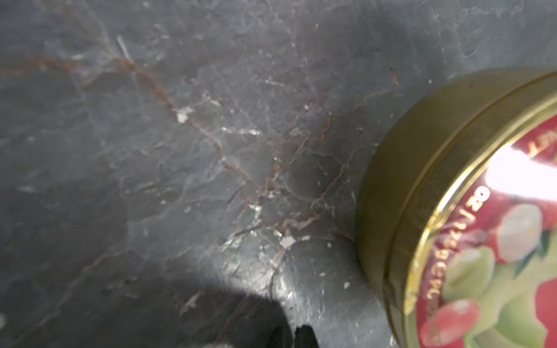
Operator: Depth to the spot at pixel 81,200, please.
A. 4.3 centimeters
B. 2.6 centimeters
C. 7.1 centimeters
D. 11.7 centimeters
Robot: C. 7.1 centimeters
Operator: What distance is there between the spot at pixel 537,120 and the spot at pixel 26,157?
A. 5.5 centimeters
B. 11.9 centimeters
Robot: B. 11.9 centimeters
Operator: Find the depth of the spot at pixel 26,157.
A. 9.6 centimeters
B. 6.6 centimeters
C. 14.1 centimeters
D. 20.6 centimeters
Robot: B. 6.6 centimeters
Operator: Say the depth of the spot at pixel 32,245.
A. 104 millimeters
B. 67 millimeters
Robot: B. 67 millimeters
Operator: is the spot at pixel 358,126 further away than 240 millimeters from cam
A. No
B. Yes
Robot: A. No
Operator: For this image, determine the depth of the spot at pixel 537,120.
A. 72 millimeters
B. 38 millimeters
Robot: A. 72 millimeters
